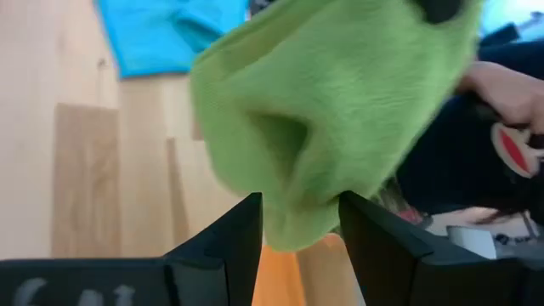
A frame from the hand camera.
L/R offset to the green towel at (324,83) from the tips (centimeters)? Tell me briefly.
Approximately 0.6 cm right.
In the wrist camera image, does the gripper need to move up or down to point straight at the green towel? Tell me briefly.
I'd say up.
